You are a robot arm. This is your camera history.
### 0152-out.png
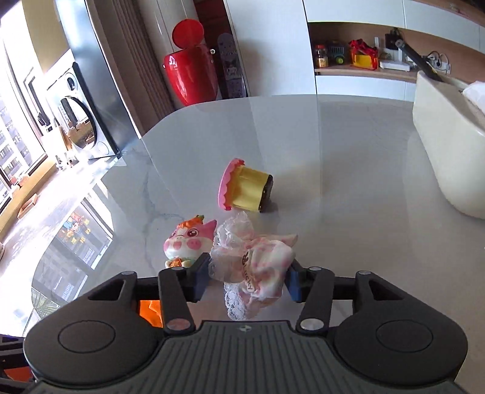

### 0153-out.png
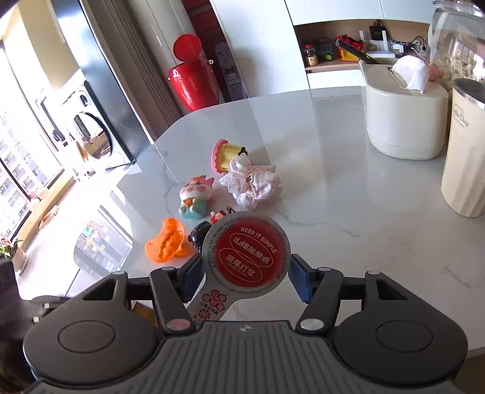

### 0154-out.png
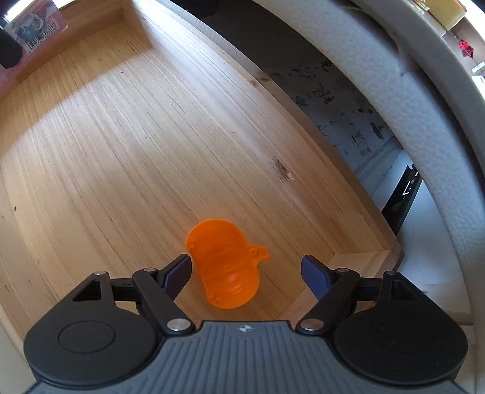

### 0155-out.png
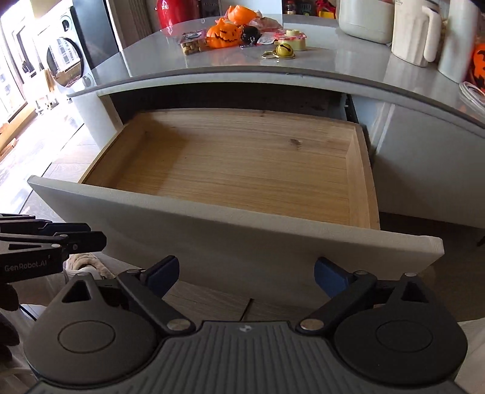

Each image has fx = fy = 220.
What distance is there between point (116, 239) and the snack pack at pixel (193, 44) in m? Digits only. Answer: 0.288
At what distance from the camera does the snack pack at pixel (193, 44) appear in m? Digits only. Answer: 0.267
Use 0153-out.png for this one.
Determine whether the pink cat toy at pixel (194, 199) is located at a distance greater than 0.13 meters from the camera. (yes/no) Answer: yes
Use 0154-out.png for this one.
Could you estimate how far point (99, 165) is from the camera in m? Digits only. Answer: 0.167
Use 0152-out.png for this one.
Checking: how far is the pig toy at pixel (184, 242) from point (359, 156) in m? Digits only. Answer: 0.221
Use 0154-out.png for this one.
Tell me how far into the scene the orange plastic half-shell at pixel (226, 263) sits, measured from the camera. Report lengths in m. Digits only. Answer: 0.158
